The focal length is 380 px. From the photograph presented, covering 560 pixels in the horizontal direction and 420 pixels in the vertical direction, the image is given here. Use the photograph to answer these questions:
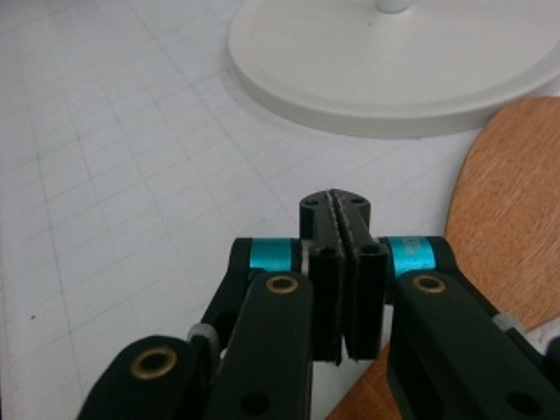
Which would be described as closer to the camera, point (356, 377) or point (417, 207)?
point (356, 377)

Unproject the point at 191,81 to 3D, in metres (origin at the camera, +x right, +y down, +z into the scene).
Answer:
(-0.054, -0.079, 0.235)

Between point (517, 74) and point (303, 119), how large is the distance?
3.93 inches

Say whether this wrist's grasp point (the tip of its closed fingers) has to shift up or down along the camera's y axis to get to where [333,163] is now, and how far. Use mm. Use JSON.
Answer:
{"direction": "up", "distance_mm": 27}

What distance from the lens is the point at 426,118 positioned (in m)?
0.16

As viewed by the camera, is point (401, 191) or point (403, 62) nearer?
point (401, 191)

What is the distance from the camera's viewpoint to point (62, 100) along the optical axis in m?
0.25

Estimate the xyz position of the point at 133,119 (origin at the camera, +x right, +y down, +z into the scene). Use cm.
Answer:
(-8.4, -5.2, 22.1)

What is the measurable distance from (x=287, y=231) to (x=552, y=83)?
5.41 inches

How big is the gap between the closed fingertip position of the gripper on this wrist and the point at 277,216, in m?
0.05

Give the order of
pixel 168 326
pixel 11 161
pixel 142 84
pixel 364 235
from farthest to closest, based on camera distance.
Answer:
pixel 142 84
pixel 11 161
pixel 168 326
pixel 364 235

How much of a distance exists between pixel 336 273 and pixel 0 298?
0.16 metres

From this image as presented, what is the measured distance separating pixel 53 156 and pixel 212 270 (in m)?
0.13

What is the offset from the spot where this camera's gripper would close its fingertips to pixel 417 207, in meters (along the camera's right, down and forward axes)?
(0.042, -0.007, 0.038)

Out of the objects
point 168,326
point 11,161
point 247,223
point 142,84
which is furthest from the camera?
point 142,84

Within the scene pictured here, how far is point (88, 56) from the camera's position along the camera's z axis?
0.918ft

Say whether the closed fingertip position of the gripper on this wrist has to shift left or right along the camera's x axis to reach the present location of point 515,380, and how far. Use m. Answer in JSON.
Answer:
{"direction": "right", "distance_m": 0.017}

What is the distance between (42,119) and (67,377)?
0.560 feet

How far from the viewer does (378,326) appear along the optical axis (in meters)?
0.07

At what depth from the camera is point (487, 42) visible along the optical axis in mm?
186

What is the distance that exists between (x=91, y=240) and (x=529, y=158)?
188mm

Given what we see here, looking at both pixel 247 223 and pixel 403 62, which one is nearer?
pixel 247 223

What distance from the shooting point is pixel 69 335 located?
144mm

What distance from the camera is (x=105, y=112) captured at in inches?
9.07

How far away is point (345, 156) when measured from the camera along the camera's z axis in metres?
0.17

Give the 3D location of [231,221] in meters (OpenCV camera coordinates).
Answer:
(-0.020, 0.005, 0.163)

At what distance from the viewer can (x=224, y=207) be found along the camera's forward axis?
6.64 inches
